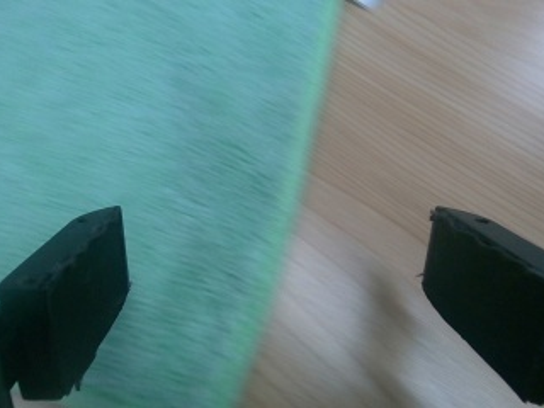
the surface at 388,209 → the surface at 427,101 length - 5.3 centimeters.
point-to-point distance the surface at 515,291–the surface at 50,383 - 8.4 centimeters.
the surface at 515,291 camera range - 7.1 centimeters.
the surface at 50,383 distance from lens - 5.9 centimeters.
